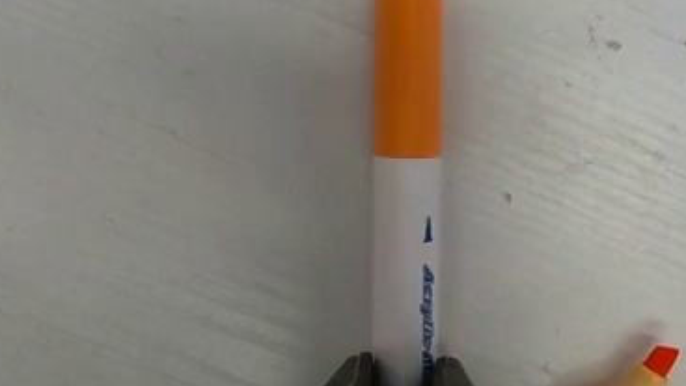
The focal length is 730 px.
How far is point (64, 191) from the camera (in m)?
0.139
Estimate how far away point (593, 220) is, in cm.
14.3
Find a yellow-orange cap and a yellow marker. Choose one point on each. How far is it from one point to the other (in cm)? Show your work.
Yellow-orange cap: at (407, 107), depth ≈ 12.8 cm
Yellow marker: at (407, 144), depth ≈ 13.0 cm
Difference across the image ≈ 0.6 cm
Depth difference = 13.0 - 12.8 = 0.2 cm
Straight-line distance = √(difference across the image² + depth difference²) = √(0.6² + 0.2²) = 0.6 cm
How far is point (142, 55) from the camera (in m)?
0.133
